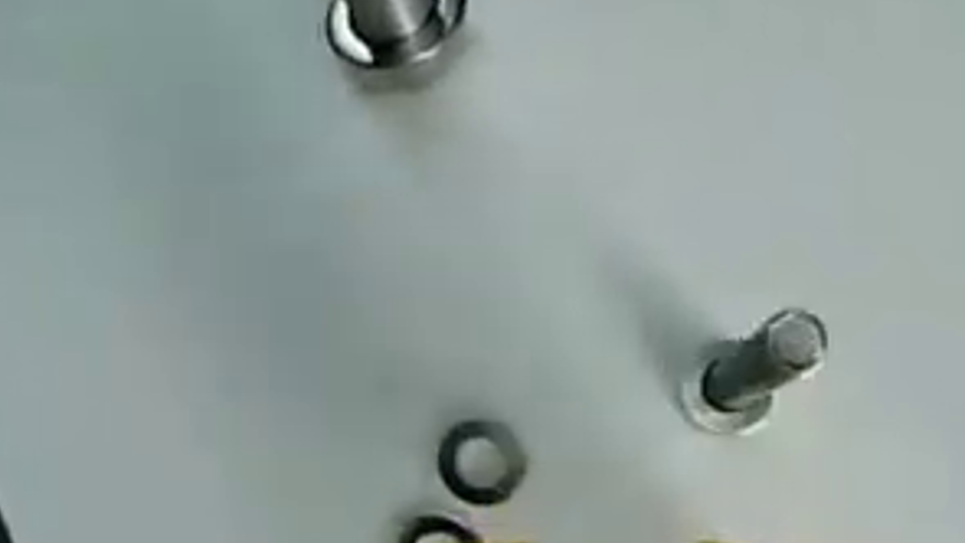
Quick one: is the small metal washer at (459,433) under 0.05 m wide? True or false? True
